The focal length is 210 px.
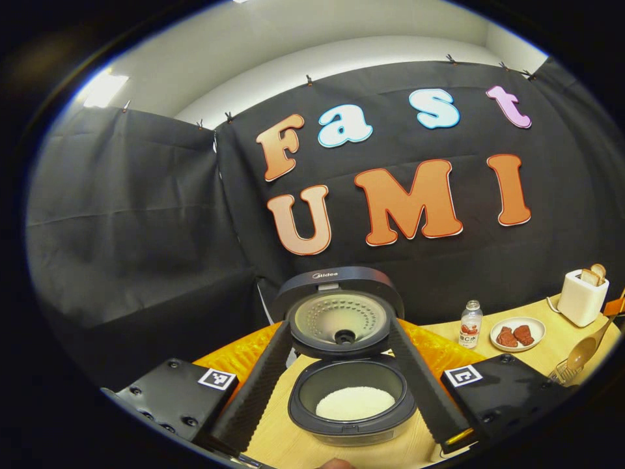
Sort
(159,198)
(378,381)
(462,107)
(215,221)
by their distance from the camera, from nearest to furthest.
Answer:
1. (378,381)
2. (462,107)
3. (159,198)
4. (215,221)

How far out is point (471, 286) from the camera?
0.572 meters

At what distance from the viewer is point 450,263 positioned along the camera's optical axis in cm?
60.6

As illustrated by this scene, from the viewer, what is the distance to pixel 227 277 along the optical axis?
927mm

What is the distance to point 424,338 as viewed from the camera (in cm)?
10.3

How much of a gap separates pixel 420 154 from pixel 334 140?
0.357 m

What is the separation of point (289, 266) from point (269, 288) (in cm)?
19.6

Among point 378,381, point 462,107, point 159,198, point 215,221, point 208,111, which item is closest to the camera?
point 378,381

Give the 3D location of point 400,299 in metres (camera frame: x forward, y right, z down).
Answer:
(0.293, 0.137, 0.117)

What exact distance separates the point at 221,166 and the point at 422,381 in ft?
4.246

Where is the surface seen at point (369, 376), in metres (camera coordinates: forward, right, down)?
(0.359, 0.120, 0.373)

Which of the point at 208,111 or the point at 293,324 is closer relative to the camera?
the point at 293,324

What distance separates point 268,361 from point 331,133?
2.946 feet

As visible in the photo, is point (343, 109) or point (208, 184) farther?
point (208, 184)

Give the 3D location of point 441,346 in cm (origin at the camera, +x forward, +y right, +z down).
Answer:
(8.8, 7.3, 7.6)

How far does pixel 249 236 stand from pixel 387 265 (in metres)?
0.696

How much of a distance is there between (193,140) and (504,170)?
149.4 cm

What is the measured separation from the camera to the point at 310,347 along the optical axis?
0.392 m

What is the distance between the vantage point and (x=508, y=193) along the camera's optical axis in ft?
1.483

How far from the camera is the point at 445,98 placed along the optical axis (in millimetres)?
513

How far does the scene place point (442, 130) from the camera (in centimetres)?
55.5

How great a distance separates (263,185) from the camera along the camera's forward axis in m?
0.983

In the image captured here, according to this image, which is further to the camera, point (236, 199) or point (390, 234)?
point (236, 199)
